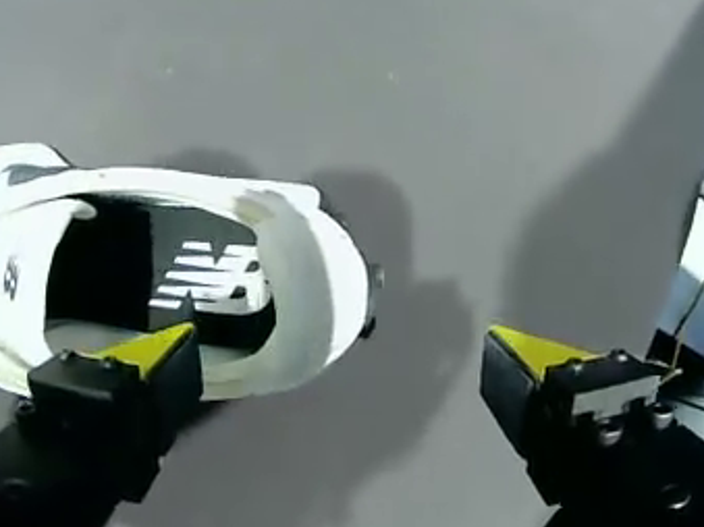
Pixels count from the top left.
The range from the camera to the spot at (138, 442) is 71mm.
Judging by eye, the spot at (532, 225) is 242mm from the camera.
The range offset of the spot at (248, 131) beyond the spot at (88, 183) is 92mm.
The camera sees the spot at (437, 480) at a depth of 248mm.
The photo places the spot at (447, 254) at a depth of 236mm.
